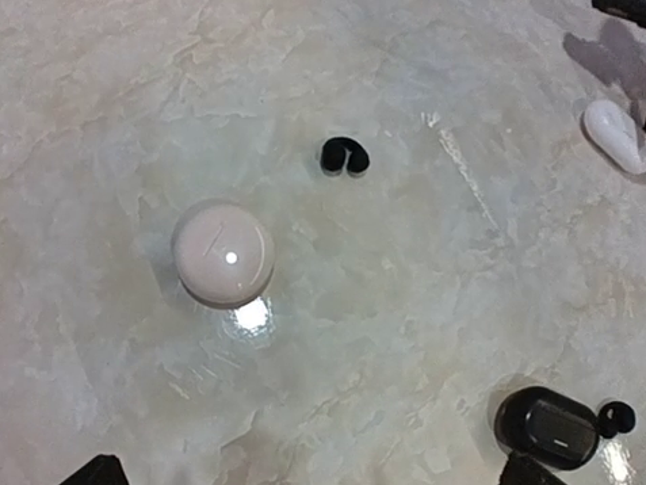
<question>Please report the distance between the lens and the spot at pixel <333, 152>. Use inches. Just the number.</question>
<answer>9.9</answer>
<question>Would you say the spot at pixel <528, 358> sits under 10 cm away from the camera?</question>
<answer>no</answer>
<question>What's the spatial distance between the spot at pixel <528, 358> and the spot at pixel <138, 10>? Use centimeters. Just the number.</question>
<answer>33.9</answer>
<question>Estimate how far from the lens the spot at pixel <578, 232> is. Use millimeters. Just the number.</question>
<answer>275</answer>
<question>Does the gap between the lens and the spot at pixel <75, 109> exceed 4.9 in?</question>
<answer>yes</answer>
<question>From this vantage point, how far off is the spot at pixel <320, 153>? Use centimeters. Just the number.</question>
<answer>26.2</answer>
